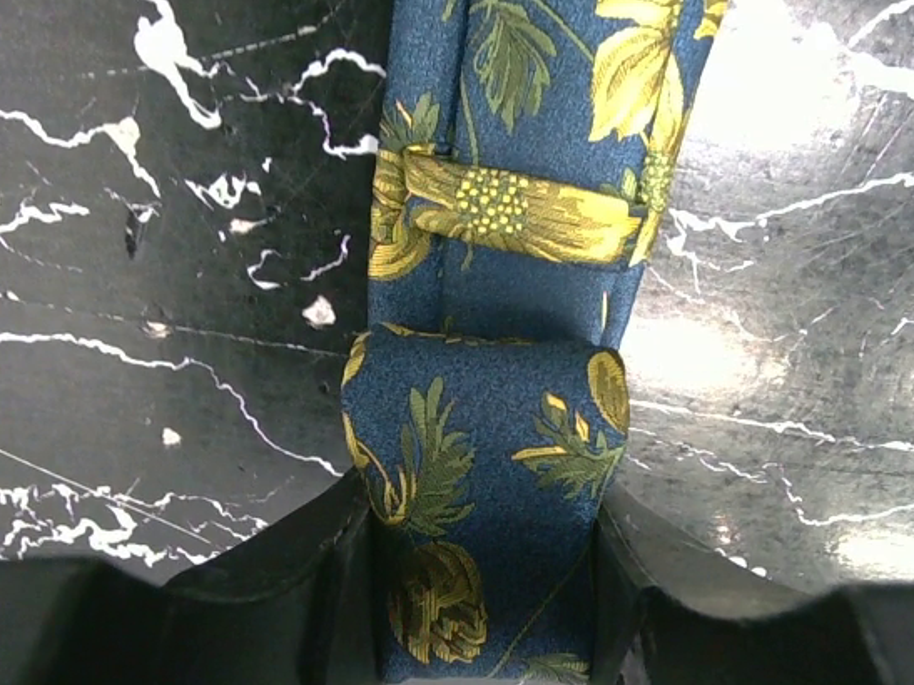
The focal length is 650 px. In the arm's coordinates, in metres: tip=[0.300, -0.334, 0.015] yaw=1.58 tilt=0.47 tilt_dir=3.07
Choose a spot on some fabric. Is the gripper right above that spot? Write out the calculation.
Fabric: pixel (542, 87)
Going straight down, the gripper lands at: (490, 461)
Gap right in the picture ≈ 0.008 m
Gap up in the picture ≈ 0.079 m
Picture right, in the arm's axes = (cos(yaw), sin(yaw)) = (cos(1.58), sin(1.58)) = (-0.009, 1.000)
Picture up, in the arm's axes = (-sin(yaw), cos(yaw)) = (-1.000, -0.009)
Move = gap right × picture right + gap up × picture up = 0.008 × (-0.009, 1.000) + 0.079 × (-1.000, -0.009) = (-0.079, 0.007) m
New position = tip + move = (0.300, -0.334) + (-0.079, 0.007) = (0.221, -0.327) m
Distance to move = √((-0.079)² + 0.007²) = 0.079 m
Lined up (within 0.02 m)? 0.079 ≥ 0.02, so no
